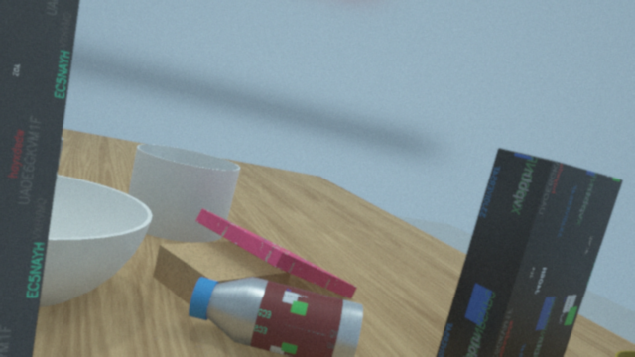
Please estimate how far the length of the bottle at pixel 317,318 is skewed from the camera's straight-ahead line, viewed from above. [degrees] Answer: 89 deg
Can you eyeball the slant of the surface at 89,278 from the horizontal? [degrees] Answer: 61 deg
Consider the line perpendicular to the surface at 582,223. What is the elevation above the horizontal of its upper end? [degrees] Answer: 0 deg
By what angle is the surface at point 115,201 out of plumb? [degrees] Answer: 9 deg
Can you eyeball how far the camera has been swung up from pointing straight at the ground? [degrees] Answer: 83 deg
